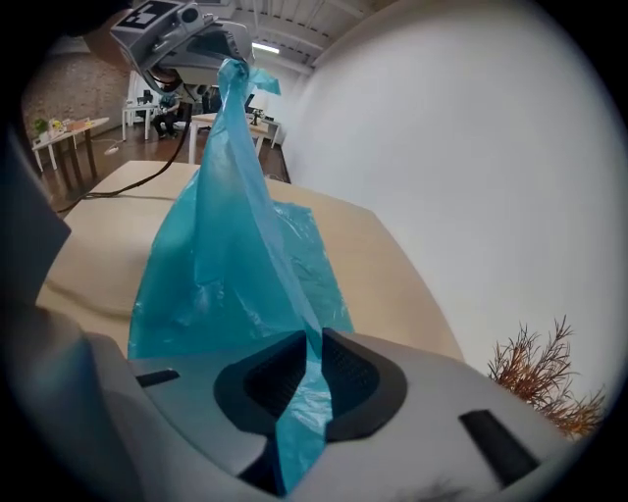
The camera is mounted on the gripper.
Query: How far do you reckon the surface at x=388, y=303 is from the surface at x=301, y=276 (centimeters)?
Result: 21.0
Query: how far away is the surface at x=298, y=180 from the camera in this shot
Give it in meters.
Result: 1.977
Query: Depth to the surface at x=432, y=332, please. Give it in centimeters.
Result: 30.6
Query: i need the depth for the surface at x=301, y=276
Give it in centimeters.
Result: 26.5
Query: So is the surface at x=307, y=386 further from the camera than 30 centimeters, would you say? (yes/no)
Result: No.
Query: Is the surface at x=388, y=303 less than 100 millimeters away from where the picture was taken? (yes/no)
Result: No.
